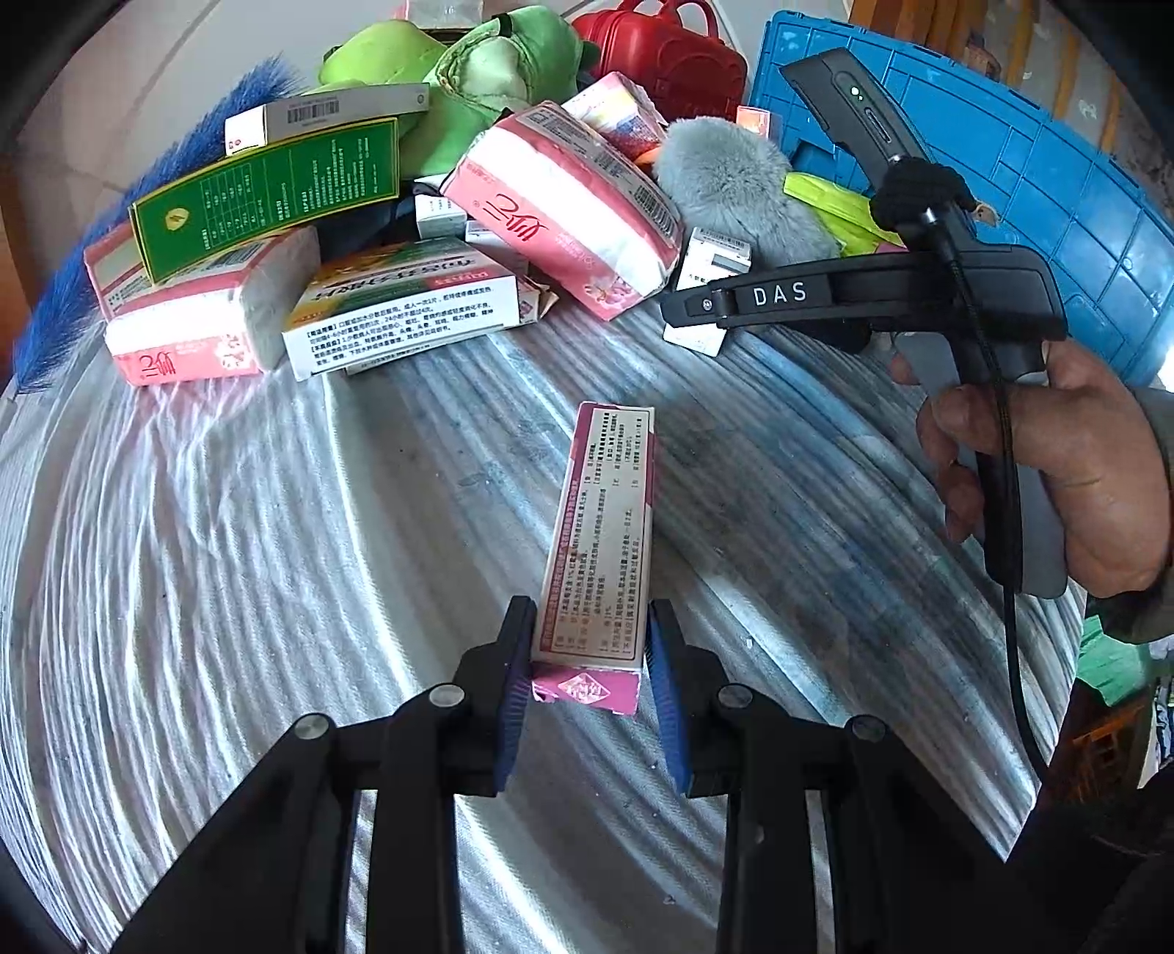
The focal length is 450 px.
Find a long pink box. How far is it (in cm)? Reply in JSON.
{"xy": [593, 607], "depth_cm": 11.3}
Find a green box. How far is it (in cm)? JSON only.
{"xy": [352, 164], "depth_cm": 17.1}
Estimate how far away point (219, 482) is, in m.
0.142
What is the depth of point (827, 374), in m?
0.242
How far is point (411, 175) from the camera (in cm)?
20.6
